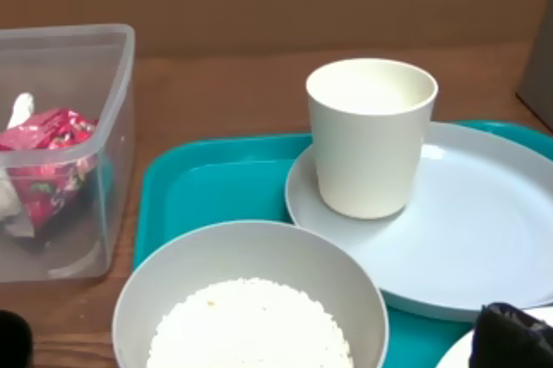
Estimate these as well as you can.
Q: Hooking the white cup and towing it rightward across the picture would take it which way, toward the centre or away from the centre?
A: away from the centre
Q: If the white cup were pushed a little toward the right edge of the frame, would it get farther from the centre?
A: yes
